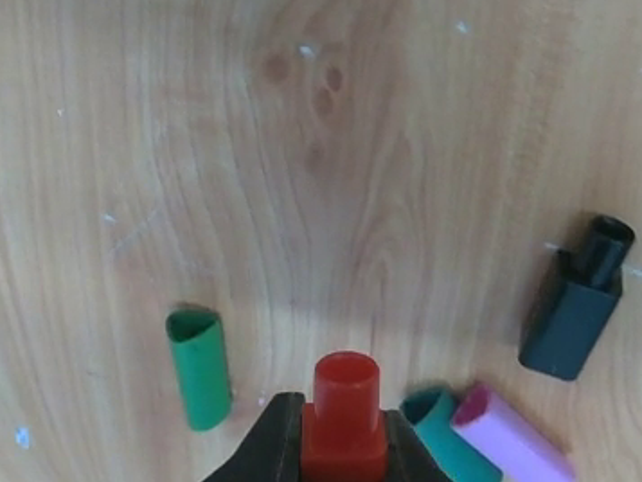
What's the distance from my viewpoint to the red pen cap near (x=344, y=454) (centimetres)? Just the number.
10.4
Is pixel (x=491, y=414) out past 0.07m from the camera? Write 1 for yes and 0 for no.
1
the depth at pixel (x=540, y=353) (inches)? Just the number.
6.0
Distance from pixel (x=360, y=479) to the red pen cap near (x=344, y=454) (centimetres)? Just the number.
0.4
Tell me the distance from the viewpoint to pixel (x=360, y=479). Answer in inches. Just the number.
4.1
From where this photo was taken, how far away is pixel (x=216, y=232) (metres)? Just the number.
0.173
